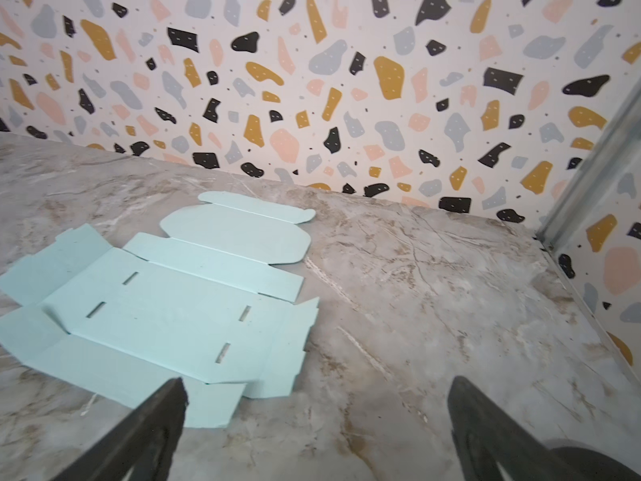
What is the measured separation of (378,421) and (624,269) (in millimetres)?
404

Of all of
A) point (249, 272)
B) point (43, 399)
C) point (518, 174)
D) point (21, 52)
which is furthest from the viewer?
point (21, 52)

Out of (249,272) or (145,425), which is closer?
(145,425)

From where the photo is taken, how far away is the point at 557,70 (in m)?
0.377

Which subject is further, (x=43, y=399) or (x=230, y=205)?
(x=230, y=205)

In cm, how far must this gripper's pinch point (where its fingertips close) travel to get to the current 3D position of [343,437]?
15.4

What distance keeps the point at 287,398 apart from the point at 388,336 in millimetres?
117

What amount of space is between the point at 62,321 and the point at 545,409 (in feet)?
1.504

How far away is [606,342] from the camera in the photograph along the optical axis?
1.017 ft

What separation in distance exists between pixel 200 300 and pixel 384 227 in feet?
0.934

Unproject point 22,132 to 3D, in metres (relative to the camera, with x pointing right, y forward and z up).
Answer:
(-0.667, 0.590, 0.228)

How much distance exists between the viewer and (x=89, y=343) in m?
0.248

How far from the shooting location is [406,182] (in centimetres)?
50.1

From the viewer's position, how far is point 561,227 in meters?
0.463

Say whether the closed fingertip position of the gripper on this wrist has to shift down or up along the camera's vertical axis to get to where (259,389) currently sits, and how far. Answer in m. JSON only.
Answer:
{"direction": "down", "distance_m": 0.070}

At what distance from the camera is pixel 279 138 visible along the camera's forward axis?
50.1 cm

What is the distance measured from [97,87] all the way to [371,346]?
2.129 feet

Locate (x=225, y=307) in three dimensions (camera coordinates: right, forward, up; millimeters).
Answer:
(-103, 292, -68)

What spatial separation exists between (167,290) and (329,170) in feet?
1.103

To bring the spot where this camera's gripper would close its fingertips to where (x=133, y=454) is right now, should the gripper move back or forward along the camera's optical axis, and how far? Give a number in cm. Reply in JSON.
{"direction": "back", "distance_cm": 2.7}

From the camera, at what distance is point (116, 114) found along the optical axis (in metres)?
0.531

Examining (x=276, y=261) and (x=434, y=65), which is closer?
(x=276, y=261)

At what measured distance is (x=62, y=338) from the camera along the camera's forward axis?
0.810 ft

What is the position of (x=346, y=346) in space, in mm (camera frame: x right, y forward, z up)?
(26, 271, -99)

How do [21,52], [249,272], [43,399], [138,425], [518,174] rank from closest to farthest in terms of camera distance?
[138,425], [43,399], [249,272], [518,174], [21,52]

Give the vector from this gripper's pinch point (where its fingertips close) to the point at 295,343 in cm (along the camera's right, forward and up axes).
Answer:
(-2.1, 15.1, -3.8)

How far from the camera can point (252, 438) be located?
0.207 m
